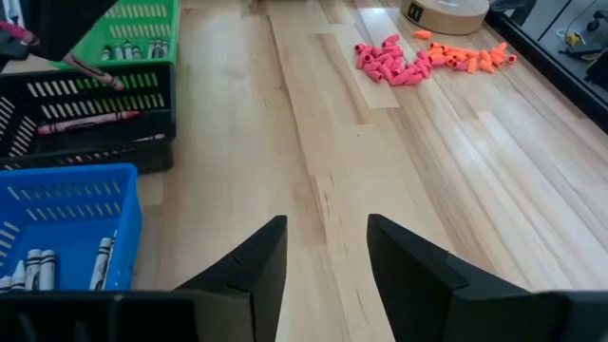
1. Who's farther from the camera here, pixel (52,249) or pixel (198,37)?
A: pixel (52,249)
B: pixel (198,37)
B: pixel (198,37)
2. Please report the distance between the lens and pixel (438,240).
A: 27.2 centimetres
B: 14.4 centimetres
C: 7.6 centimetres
A: 27.2 centimetres
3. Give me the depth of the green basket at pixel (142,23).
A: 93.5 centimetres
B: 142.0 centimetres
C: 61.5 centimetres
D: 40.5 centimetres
D: 40.5 centimetres
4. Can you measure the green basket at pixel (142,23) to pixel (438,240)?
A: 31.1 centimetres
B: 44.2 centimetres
B: 44.2 centimetres
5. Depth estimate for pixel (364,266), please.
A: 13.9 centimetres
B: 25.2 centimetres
B: 25.2 centimetres
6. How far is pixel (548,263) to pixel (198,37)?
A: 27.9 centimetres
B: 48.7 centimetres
B: 48.7 centimetres
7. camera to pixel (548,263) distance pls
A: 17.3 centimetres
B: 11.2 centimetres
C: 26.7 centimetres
C: 26.7 centimetres
